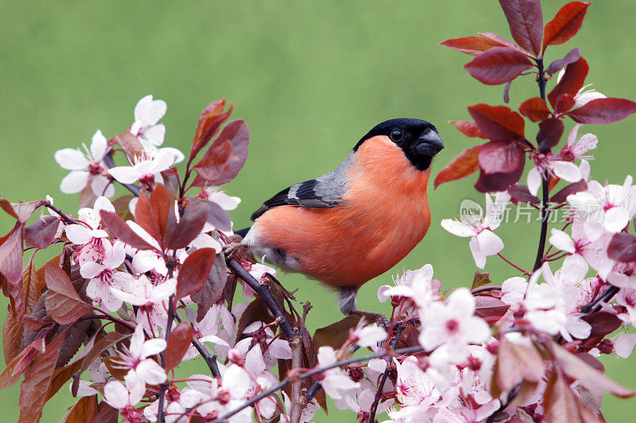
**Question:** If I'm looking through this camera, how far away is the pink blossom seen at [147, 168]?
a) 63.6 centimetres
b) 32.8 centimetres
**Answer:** b)

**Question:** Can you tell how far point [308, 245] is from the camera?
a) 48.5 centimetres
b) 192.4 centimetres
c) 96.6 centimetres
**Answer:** a)

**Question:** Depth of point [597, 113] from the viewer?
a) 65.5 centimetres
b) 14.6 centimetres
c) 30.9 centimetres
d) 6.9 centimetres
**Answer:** c)

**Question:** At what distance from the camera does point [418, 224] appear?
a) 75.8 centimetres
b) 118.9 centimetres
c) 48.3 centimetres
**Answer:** c)

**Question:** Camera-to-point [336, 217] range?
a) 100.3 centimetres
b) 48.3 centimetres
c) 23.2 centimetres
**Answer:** b)

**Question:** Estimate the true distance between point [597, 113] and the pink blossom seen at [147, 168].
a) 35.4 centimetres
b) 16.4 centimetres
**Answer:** b)

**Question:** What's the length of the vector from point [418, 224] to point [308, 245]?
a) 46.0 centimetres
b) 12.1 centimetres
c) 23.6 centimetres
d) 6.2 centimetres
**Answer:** d)

